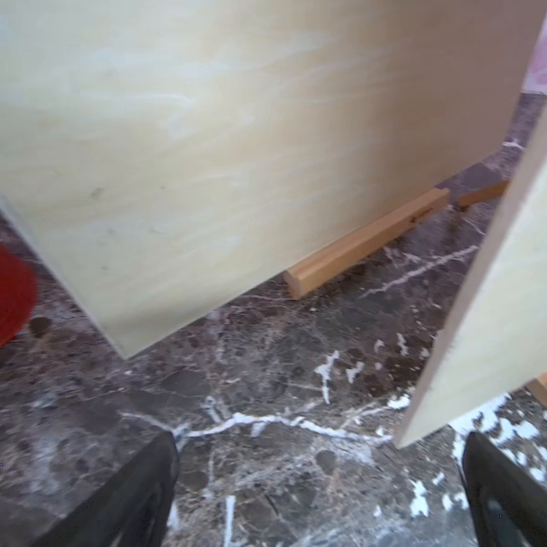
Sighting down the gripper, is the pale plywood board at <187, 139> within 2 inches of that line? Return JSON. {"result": false}
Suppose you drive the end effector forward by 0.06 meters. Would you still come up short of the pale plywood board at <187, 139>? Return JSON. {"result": true}
